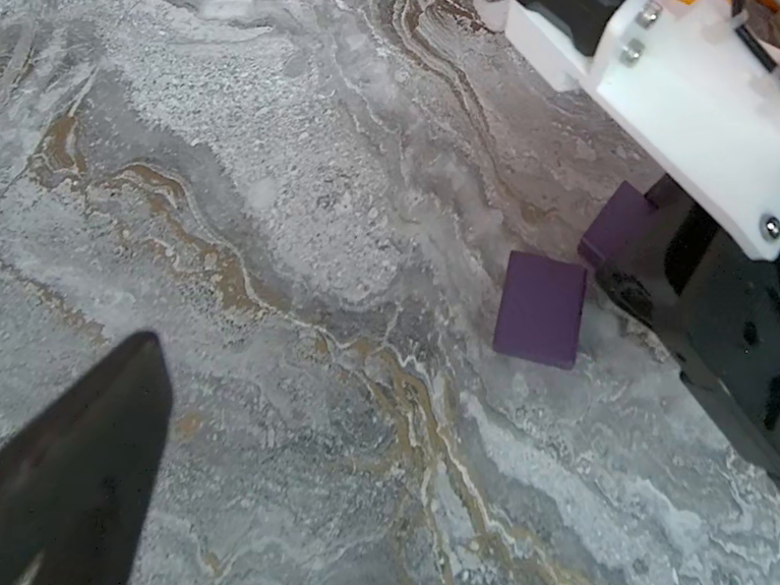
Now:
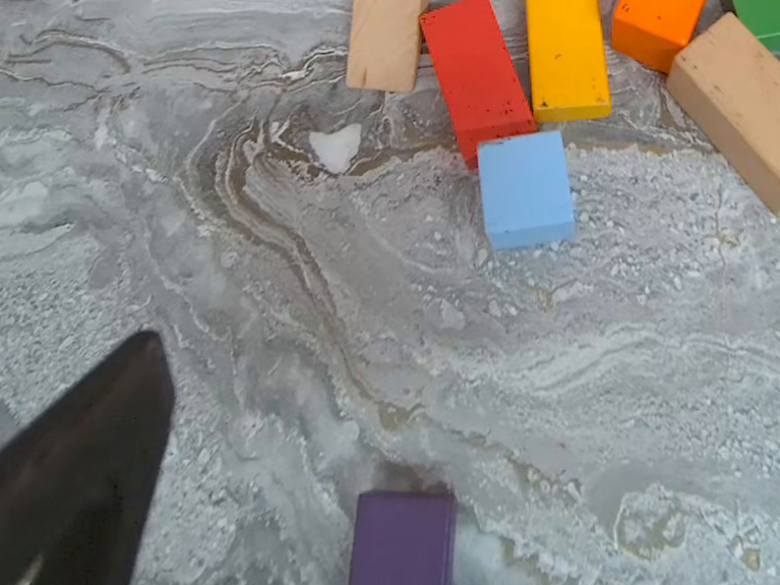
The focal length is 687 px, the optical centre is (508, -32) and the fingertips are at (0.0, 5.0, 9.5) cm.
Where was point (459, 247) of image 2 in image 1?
[593, 103]
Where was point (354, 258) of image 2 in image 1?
[506, 95]
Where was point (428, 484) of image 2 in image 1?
[565, 262]
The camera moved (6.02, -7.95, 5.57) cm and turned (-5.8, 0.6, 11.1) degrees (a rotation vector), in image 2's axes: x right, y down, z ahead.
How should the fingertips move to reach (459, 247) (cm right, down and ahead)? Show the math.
Same point in image 1: (593, 103)
Lens distortion: small
Corrected for the turn = (593, 103) rotated by (5.8, -0.6, -11.1) degrees = (602, 14)
Parallax in y = 14 − 247 = -233 px
Pixels from centre = 14 − (-32) = 46 px
Depth = (focal length × move down − pixels from centre × move ahead) / parallax = (687 × (-7.95) − 46 × 5.57) / (-233) = (-5461.65 − 256.22) / (-233) = -5717.87 / (-233) = 24.5 cm
Right of the camera ≈ -1.8 cm
Down from the camera ≈ 9.4 cm
Offset = (right, down, depth) − fingertips = (-1.8, 9.4, 24.5) − (0.0, 5.0, 9.5) = (-1.8, 4.4, 15.0) cm
Is that point where the fingertips would close? no
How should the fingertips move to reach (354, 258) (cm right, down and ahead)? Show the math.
Same point in image 1: (506, 95)
Lens distortion: small
Corrected for the turn = (506, 95) rotated by (5.8, -0.6, -11.1) degrees = (516, 23)
Parallax in y = 23 − 258 = -235 px
Pixels from centre = 23 − (-32) = 55 px
Depth = (focal length × move down − pixels from centre × move ahead) / parallax = (687 × (-7.95) − 55 × 5.57) / (-235) = (-5461.65 − 306.35) / (-235) = -5768 / (-235) = 24.5 cm
Right of the camera ≈ -5.5 cm
Down from the camera ≈ 9.8 cm
Offset = (right, down, depth) − fingertips = (-5.5, 9.8, 24.5) − (0.0, 5.0, 9.5) = (-5.5, 4.8, 15.0) cm
Is that point where the fingertips would close? no
